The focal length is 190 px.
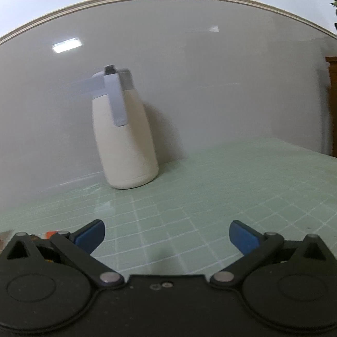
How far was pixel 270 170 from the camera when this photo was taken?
0.37 m

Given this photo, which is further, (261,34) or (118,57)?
(261,34)

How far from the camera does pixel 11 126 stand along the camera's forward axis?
0.42 metres

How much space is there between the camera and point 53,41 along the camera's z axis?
1.276ft

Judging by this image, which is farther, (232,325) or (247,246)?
(247,246)

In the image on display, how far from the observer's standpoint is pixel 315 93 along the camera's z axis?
2.098 ft

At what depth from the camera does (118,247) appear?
23.7cm

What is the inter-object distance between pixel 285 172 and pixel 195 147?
0.28m

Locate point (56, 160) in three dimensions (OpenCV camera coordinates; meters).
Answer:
(-0.320, -0.025, 0.483)

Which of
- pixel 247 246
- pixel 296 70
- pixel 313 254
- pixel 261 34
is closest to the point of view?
pixel 313 254

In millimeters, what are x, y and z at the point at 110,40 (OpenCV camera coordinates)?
(-161, -357, 431)

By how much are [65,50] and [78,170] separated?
351mm

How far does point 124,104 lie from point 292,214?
324 mm

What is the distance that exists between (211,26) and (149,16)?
0.643ft

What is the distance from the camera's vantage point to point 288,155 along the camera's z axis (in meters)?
0.43

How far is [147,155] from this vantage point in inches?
16.47

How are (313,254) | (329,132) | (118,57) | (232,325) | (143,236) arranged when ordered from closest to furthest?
1. (232,325)
2. (313,254)
3. (143,236)
4. (118,57)
5. (329,132)

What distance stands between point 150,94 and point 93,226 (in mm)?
453

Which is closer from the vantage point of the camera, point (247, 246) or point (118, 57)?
point (247, 246)

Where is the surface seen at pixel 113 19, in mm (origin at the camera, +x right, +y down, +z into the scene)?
(-156, -431, 413)

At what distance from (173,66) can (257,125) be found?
343 mm

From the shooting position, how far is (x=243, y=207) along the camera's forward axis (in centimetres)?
27.1

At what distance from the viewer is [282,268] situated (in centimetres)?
5.4
